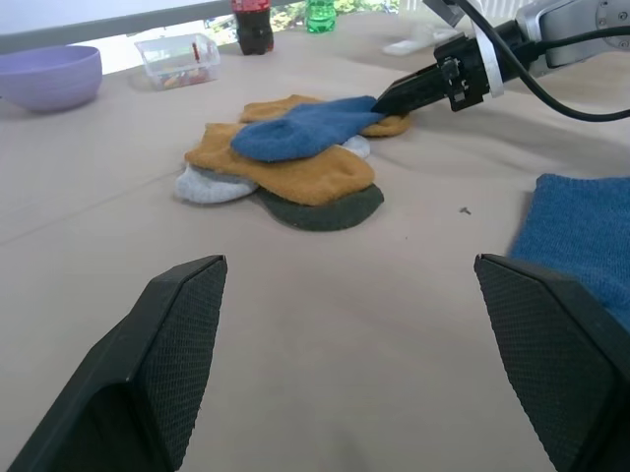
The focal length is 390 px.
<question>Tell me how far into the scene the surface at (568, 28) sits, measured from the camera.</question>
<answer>0.288 m.</answer>
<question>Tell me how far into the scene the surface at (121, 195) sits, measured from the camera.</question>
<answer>0.295 m.</answer>
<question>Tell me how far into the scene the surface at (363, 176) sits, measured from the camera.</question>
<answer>0.271 m.</answer>
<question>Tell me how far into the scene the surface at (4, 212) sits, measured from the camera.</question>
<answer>0.286 m.</answer>
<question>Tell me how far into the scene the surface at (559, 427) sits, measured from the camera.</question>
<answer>0.068 m.</answer>
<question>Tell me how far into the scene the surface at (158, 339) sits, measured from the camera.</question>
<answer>0.064 m.</answer>
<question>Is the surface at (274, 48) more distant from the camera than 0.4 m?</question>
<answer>Yep.</answer>
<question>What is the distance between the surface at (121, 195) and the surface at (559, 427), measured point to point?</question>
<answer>0.305 m.</answer>
